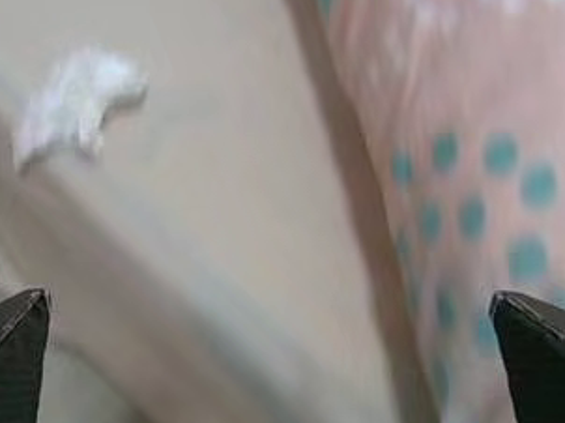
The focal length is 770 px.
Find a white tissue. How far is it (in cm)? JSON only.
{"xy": [90, 83], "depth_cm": 40.7}
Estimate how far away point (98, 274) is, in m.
0.43
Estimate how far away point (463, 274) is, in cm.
25.2
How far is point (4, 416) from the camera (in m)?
0.09
